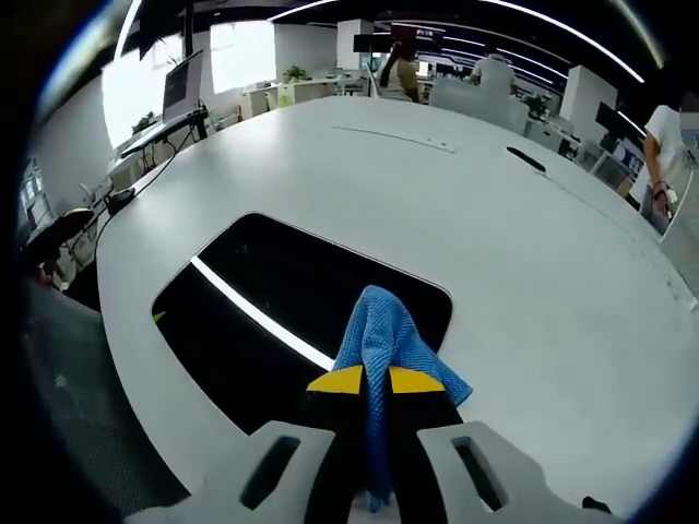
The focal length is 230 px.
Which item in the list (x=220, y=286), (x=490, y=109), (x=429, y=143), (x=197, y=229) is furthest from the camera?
(x=490, y=109)

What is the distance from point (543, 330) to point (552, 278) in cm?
7.2

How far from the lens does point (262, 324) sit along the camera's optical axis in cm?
14.7

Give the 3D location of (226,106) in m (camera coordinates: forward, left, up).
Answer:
(3.294, 2.797, 3.282)

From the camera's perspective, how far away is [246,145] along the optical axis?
16.86 inches

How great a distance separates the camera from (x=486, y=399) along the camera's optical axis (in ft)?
0.377

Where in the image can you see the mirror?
(273,306)

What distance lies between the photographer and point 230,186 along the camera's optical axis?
292mm

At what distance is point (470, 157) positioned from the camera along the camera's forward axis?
1.241 feet

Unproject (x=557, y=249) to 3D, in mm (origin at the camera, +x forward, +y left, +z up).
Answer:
(212, -246, 20)

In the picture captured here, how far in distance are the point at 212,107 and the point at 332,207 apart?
5.148 metres

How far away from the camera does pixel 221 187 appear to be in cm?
29.3

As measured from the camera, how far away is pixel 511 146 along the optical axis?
0.492m

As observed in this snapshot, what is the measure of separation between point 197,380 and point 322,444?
123 millimetres

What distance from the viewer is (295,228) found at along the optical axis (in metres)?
0.215

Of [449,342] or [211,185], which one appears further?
[211,185]

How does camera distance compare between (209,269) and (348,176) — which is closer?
(209,269)

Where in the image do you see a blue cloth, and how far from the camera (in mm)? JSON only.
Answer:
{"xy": [388, 338], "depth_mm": 116}

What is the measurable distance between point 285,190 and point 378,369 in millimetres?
249
